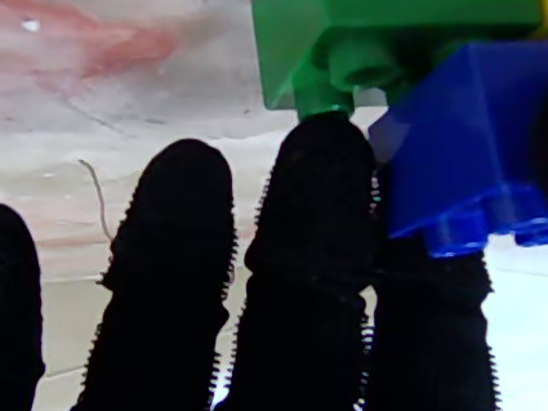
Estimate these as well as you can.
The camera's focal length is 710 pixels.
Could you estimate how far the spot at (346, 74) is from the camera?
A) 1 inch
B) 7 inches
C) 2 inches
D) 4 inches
D
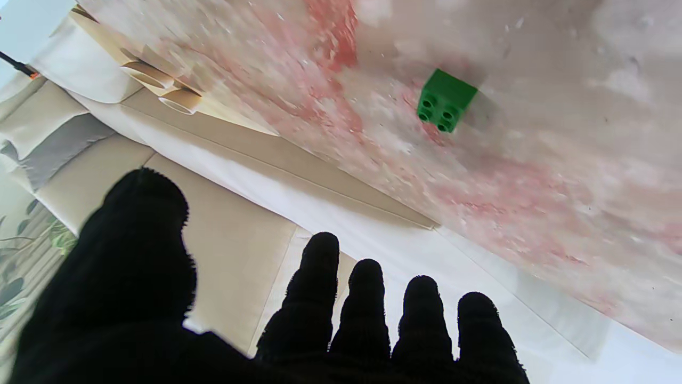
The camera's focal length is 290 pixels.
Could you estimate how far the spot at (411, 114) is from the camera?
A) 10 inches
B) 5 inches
A
